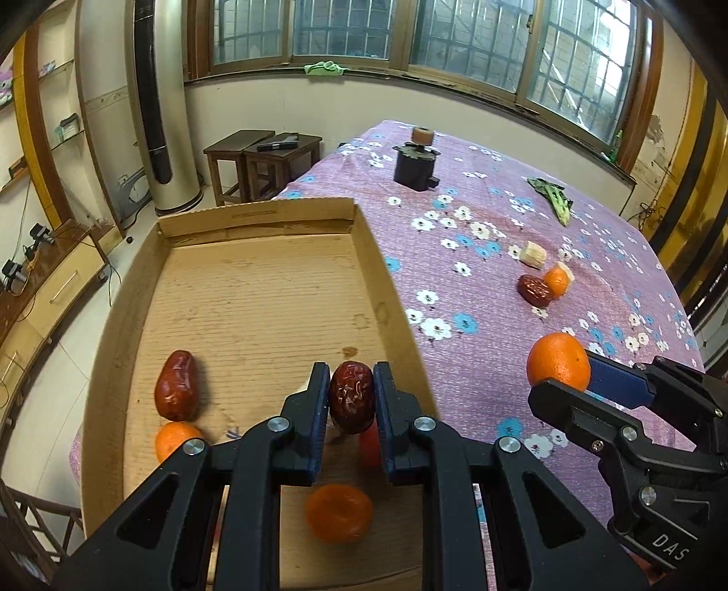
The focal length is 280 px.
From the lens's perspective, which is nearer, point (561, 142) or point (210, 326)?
point (210, 326)

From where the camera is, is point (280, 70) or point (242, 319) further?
point (280, 70)

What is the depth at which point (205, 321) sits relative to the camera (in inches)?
7.73

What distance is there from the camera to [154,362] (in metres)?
0.168

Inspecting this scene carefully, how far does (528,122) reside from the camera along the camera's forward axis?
0.933 m

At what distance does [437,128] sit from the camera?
113.9 cm

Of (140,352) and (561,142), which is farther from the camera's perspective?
(561,142)

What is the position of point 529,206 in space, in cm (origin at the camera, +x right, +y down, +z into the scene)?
(33.2, -17.0, 42.2)

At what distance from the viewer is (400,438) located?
7.6 centimetres

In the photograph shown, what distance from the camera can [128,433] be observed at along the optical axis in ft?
0.425

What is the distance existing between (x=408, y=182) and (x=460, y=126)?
106.2 cm

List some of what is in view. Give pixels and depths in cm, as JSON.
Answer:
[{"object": "red date", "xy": [351, 397], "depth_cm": 10.5}, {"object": "cardboard tray", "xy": [255, 300], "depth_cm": 21.5}, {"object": "tower fan", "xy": [157, 113], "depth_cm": 105.3}, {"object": "red fruit", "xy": [370, 448], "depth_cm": 13.3}]

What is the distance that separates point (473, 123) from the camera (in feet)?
3.463

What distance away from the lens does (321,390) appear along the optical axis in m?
0.100

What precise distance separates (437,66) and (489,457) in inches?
64.51

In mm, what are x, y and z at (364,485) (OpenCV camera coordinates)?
(8, 108, 136)

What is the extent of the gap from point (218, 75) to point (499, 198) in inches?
70.05

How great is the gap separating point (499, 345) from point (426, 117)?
1.304 metres
